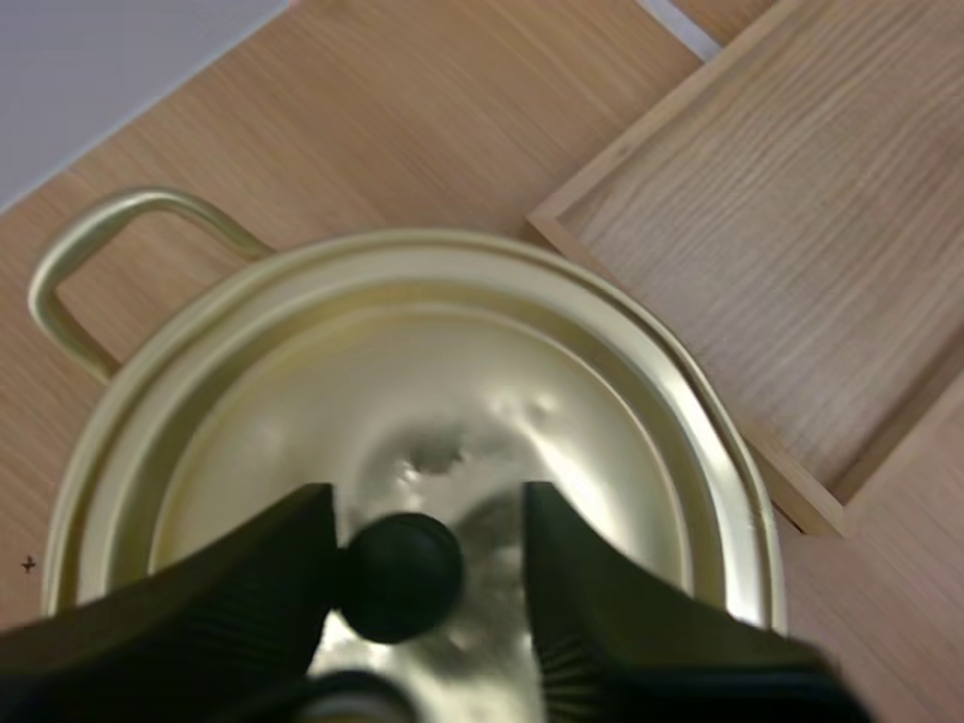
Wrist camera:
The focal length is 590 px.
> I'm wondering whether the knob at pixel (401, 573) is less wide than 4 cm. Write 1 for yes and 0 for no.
1
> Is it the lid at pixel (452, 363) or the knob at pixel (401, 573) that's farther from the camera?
The lid.
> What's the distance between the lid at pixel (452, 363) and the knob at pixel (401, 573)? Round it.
6 cm.
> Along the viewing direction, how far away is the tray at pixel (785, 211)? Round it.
24 cm.
